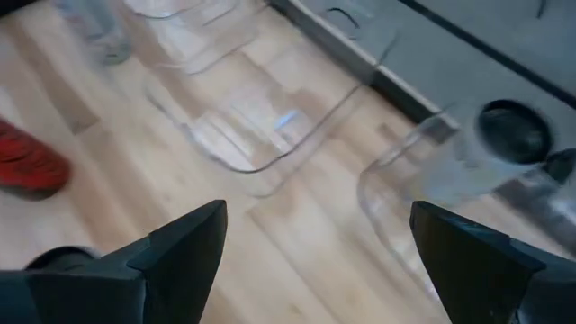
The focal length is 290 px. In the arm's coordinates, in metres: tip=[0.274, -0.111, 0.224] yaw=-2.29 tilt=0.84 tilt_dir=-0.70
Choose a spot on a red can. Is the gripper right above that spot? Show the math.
Red can: at (34, 167)
Spot straight below the gripper: (306, 280)
Error right in the picture ~ -0.291 m
Error up in the picture ~ 0.103 m
Picture right, in the arm's axes = (cos(yaw), sin(yaw)) = (cos(-2.29), sin(-2.29)) = (-0.659, -0.752)
Picture up, in the arm's axes = (-sin(yaw), cos(yaw)) = (0.752, -0.659)
Move = error right * picture right + error up * picture up = -0.291 * (-0.659, -0.752) + 0.103 * (0.752, -0.659) = (0.269, 0.151) m
Target = tip + move = (0.274, -0.111) + (0.269, 0.151) = (0.543, 0.040) m
Distance to move = sqrt(0.269**2 + 0.151**2) = 0.308 m
Lined up (within 0.02 m)? 0.308 >= 0.02, so no
